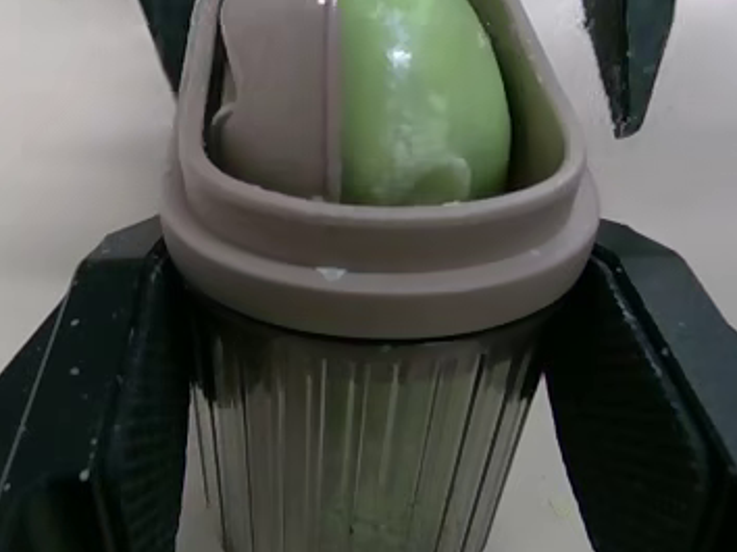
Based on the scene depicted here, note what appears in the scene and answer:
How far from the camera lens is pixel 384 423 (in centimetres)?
8.0

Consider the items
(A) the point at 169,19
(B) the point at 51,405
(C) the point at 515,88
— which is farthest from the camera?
(A) the point at 169,19

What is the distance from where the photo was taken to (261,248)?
0.07 meters

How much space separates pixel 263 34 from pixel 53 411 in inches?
1.51

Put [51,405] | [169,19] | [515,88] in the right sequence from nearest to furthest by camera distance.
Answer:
[51,405] → [515,88] → [169,19]

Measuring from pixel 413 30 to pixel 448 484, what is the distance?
1.93 inches

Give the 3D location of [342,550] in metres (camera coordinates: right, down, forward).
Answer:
(-0.003, 0.032, 0.100)

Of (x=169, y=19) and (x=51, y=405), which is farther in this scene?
(x=169, y=19)

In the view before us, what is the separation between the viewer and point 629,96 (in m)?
0.14

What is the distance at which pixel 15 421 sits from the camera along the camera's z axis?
0.06m

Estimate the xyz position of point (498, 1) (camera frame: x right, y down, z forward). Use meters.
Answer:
(0.015, -0.033, 0.095)

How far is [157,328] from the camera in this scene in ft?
0.24

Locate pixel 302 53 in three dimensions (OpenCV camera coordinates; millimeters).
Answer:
(-6, -20, 73)

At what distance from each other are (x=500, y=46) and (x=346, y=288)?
4.0 cm

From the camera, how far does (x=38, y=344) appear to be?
66mm

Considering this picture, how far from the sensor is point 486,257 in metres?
0.07

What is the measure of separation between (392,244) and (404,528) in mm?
44

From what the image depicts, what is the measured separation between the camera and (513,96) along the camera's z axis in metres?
0.09

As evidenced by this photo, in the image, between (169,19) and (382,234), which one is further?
(169,19)

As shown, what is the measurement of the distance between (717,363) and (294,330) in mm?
34

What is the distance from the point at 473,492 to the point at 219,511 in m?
0.04

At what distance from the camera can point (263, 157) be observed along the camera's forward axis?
0.245 ft
